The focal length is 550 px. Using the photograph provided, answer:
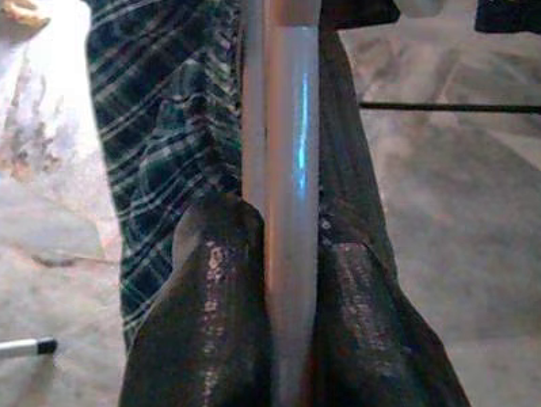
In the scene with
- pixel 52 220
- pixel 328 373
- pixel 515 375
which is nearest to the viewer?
pixel 328 373

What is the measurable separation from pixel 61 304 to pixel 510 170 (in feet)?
2.87

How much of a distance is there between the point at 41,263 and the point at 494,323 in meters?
0.77

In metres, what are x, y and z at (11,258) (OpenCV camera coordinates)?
(-0.466, 0.099, 0.959)

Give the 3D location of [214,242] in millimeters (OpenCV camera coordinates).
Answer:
(-7, 5, 69)

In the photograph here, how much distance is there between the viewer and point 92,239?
98.8cm

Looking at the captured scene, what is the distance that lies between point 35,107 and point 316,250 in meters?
1.31

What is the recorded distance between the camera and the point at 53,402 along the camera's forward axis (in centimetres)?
80.1

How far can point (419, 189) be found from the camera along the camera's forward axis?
3.512ft

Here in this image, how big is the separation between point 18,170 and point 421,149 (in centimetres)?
83.0

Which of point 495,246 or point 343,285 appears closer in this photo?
point 343,285

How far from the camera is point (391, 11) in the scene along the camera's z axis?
0.696 feet

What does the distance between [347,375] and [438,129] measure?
1189mm

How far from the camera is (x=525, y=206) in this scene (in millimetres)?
1045

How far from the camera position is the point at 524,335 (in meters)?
0.89

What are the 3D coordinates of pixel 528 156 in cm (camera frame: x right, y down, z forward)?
(51.3, -9.4, 113.0)

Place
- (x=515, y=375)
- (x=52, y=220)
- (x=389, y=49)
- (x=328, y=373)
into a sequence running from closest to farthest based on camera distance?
(x=328, y=373) < (x=515, y=375) < (x=52, y=220) < (x=389, y=49)

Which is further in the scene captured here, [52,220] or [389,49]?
[389,49]

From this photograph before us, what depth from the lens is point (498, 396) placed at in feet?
2.72

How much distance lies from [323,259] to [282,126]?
18 mm

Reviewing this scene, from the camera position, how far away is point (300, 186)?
0.07 m

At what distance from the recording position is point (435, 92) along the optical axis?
1265 mm
